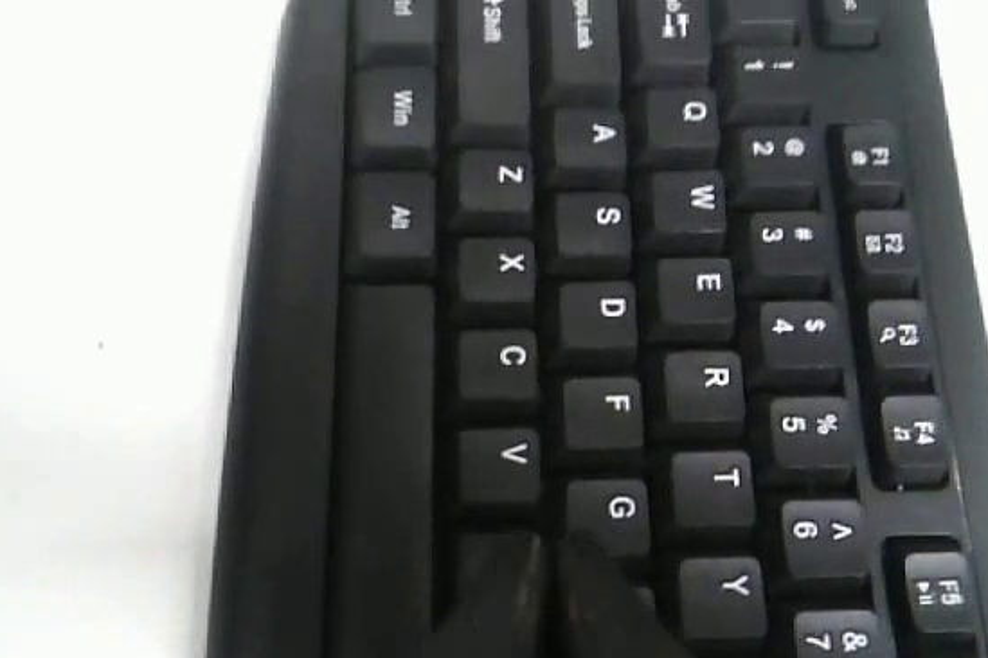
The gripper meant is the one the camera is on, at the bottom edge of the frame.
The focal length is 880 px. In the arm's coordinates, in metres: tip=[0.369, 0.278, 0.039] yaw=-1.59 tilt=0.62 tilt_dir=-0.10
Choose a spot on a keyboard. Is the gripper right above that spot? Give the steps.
Keyboard: pixel (609, 270)
Going straight down, the gripper lands at: (533, 641)
Gap right in the image ≈ 0.014 m
Gap up in the image ≈ 0.070 m
Image right, in the arm's axes = (cos(yaw), sin(yaw)) = (cos(-1.59), sin(-1.59)) = (-0.019, -1.000)
Image up, in the arm's axes = (-sin(yaw), cos(yaw)) = (1.000, -0.019)
Move = gap right * image right + gap up * image up = 0.014 * (-0.019, -1.000) + 0.070 * (1.000, -0.019) = (0.070, -0.015) m
Goal = tip + move = (0.369, 0.278) + (0.070, -0.015) = (0.439, 0.263) m
Distance to move = sqrt(0.070^2 + (-0.015)^2) = 0.072 m
Lined up (within 0.02 m)? 0.072 >= 0.02, so no
